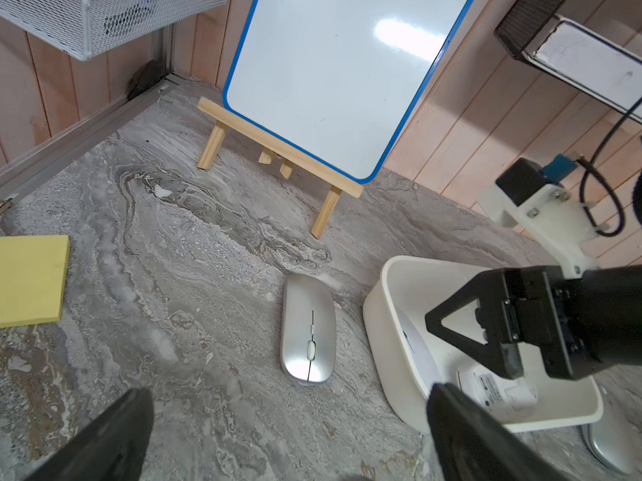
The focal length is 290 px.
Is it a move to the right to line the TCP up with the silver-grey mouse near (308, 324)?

yes

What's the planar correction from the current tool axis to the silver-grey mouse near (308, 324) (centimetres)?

1.7 centimetres right, then 11.5 centimetres down

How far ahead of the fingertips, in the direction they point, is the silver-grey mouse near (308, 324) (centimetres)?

about 15.0 centimetres

